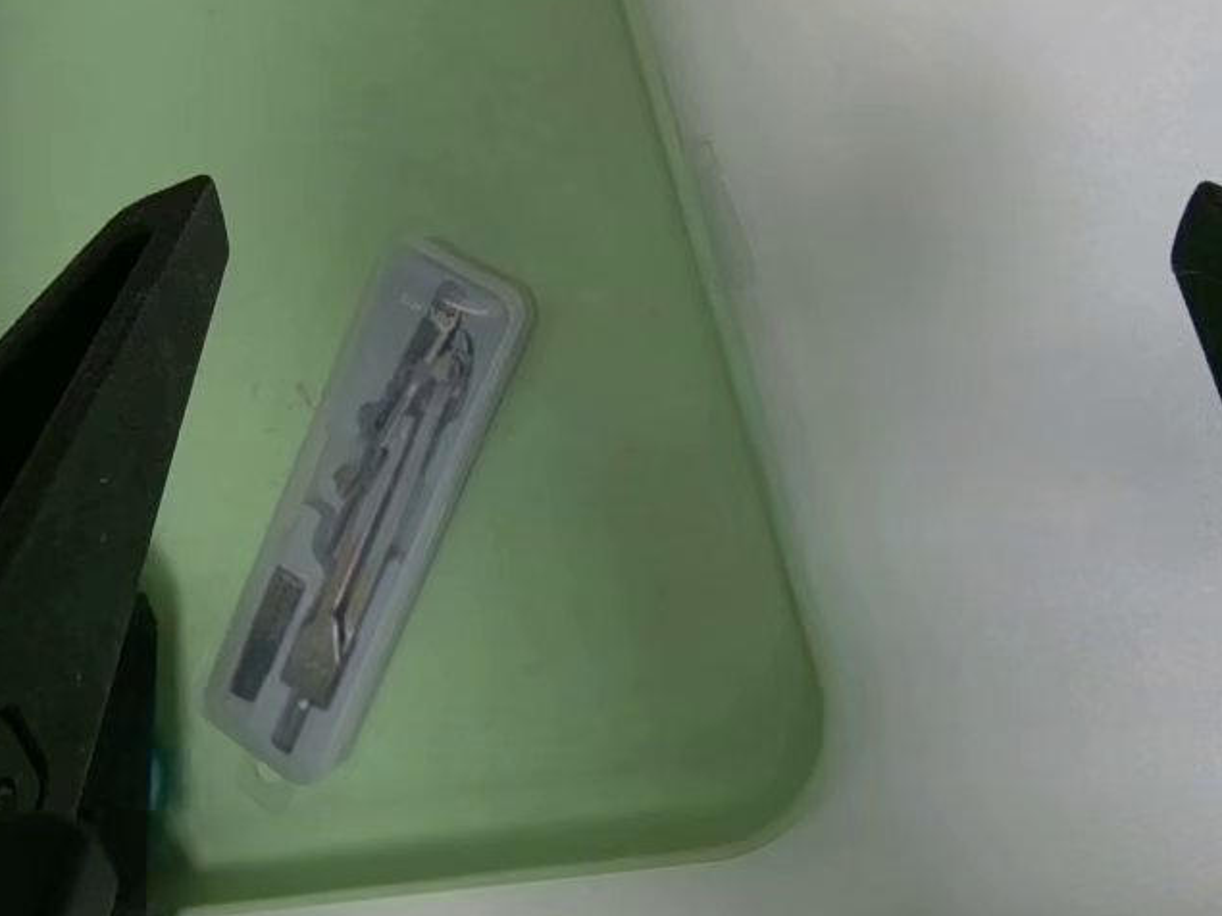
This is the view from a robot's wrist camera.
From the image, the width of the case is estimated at 1.5 inches.
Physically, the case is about 5.0 inches in length.
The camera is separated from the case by 10.9 inches.
